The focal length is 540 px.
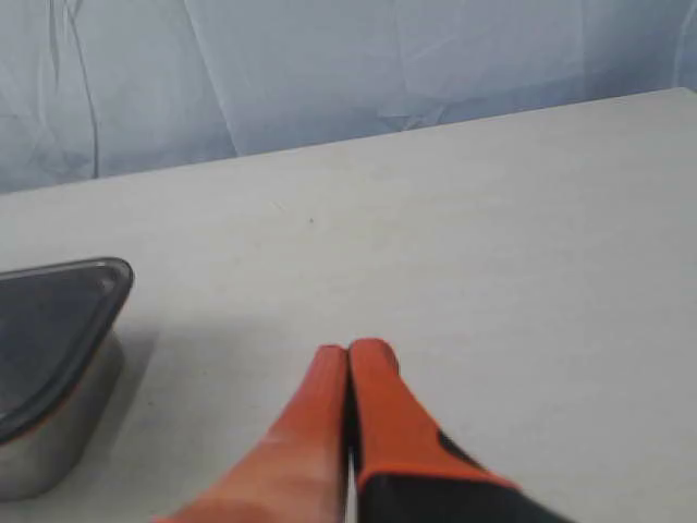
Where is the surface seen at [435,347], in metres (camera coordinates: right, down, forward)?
(0.059, 0.073, 0.361)

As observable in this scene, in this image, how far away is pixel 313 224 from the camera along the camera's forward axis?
0.52 metres

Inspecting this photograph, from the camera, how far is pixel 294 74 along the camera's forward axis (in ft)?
2.25

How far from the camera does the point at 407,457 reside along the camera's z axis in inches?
2.86

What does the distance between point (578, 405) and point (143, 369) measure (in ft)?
0.96

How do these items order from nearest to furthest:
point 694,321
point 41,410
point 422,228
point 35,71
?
point 41,410, point 694,321, point 422,228, point 35,71

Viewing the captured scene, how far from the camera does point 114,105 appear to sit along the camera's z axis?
735mm

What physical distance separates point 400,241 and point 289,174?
0.661 ft

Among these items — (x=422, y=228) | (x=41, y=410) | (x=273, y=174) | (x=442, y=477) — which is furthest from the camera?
(x=273, y=174)

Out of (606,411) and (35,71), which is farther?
(35,71)

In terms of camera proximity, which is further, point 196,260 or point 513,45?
point 513,45

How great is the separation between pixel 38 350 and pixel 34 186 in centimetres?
58.3

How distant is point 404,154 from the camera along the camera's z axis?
607 millimetres

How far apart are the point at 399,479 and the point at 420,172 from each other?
0.51 metres

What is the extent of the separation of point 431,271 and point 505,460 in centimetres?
16.7

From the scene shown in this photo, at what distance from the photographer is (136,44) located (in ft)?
2.25

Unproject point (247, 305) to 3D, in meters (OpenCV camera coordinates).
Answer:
(-0.080, 0.054, 0.432)

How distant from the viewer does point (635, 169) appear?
500mm

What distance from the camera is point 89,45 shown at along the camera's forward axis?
0.69 m

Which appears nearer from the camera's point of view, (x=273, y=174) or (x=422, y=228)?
(x=422, y=228)

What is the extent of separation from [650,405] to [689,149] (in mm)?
317

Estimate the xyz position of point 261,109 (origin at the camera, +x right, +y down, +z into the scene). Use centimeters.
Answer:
(-11.3, -17.1, 71.6)

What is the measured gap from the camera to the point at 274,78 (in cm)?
69.1
